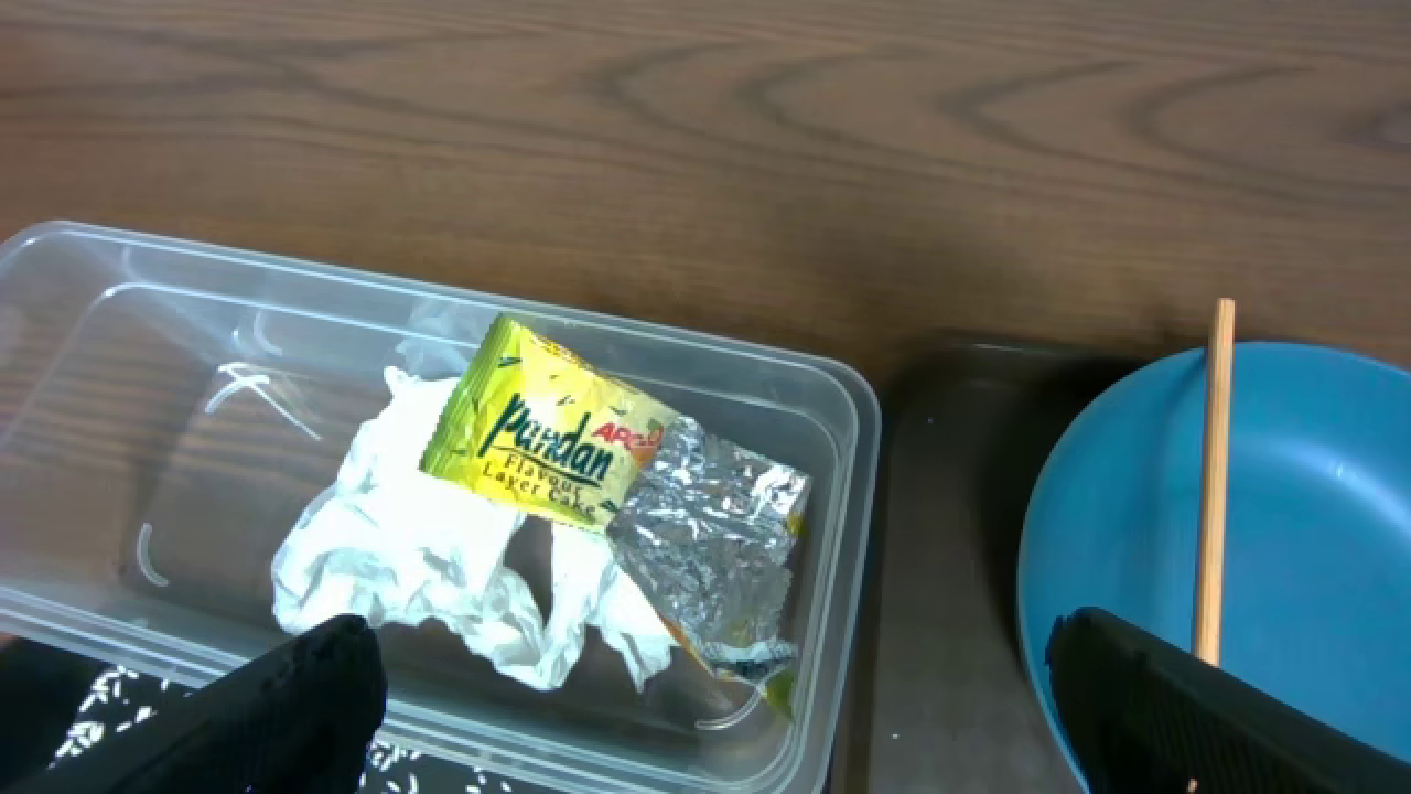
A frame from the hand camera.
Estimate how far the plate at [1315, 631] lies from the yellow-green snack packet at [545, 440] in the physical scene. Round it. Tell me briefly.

Roughly 0.30 m.

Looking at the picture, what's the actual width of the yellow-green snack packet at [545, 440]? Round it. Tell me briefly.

It measures about 0.06 m.

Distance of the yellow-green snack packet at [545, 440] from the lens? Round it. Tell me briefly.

Looks like 0.24 m.

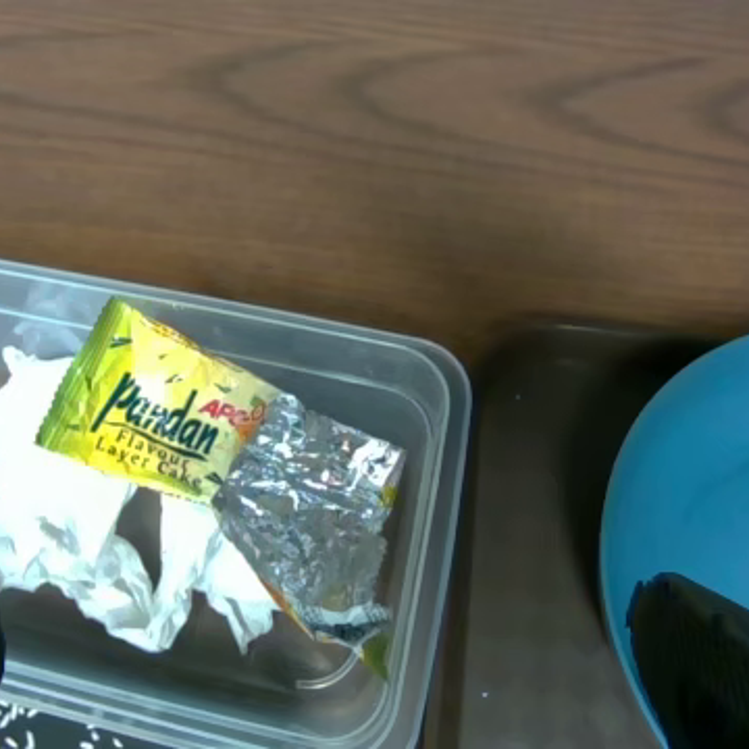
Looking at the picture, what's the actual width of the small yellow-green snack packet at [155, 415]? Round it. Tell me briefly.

It measures about 0.06 m.

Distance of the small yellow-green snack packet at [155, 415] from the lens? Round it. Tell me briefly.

Looks like 0.24 m.

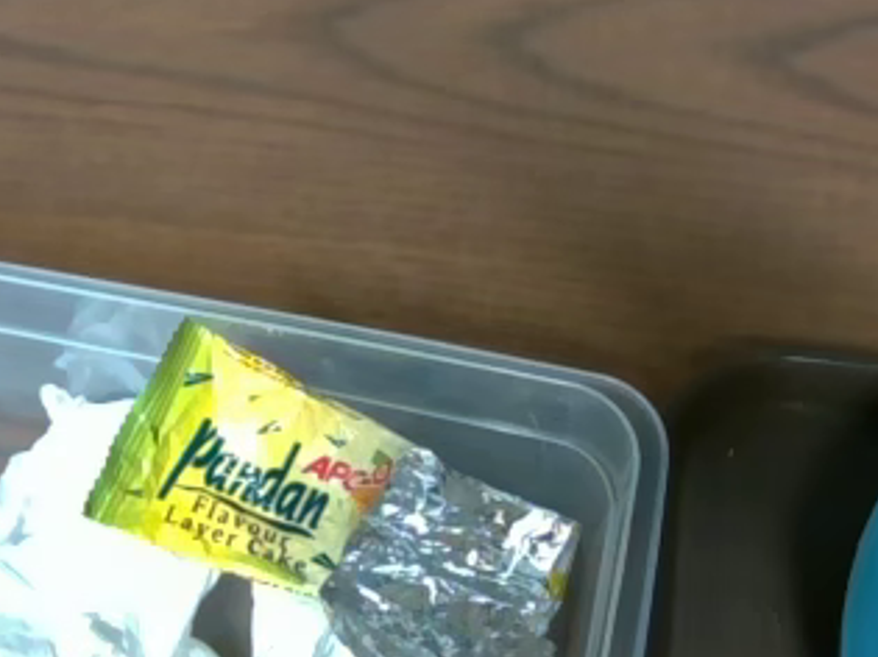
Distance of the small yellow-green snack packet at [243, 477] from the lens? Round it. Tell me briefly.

Looks like 0.24 m.

